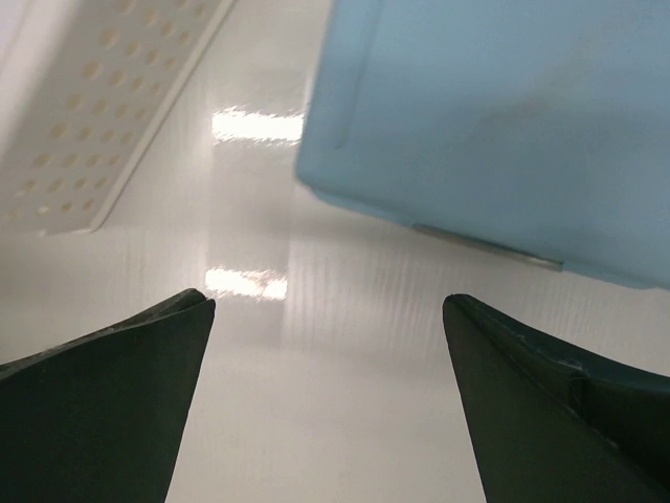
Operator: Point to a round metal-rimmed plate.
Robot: Can't see any round metal-rimmed plate
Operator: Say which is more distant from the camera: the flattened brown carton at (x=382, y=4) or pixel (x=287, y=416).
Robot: No flattened brown carton in view
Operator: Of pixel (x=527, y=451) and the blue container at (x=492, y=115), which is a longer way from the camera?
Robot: blue container at (x=492, y=115)
